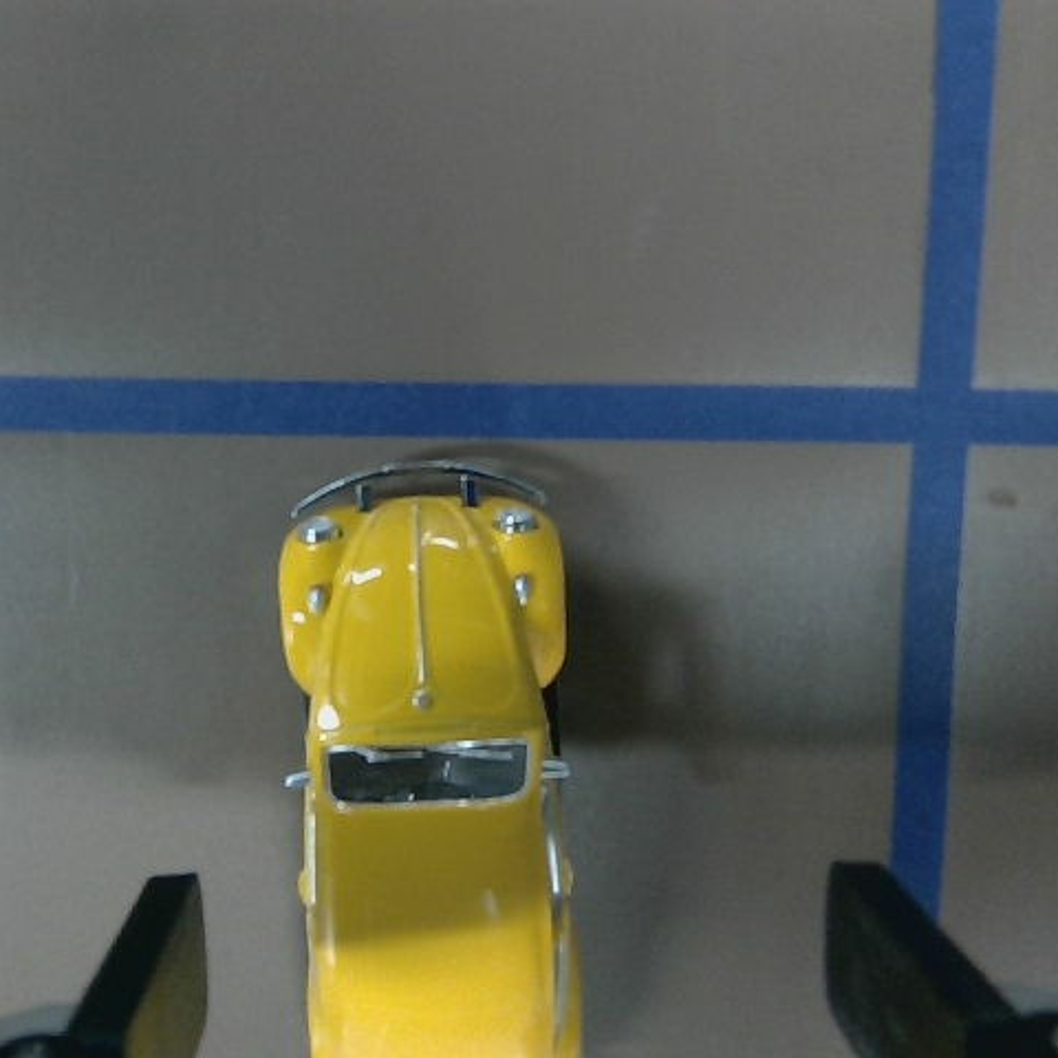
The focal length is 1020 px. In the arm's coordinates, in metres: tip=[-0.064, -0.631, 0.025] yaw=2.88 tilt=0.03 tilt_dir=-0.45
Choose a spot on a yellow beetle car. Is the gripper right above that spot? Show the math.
Yellow beetle car: pixel (435, 816)
Spot straight below the gripper: (505, 898)
Gap right in the image ~ -0.011 m
Gap up in the image ~ 0.015 m
Image right, in the arm's axes = (cos(yaw), sin(yaw)) = (cos(2.88), sin(2.88)) = (-0.966, 0.259)
Image up, in the arm's axes = (-sin(yaw), cos(yaw)) = (-0.259, -0.966)
Move = gap right * image right + gap up * image up = -0.011 * (-0.966, 0.259) + 0.015 * (-0.259, -0.966) = (0.007, -0.017) m
Goal = tip + move = (-0.064, -0.631) + (0.007, -0.017) = (-0.057, -0.648) m
Distance to move = sqrt(0.007**2 + (-0.017)**2) = 0.018 m
Lined up (within 0.02 m)? 0.018 < 0.02, so yes
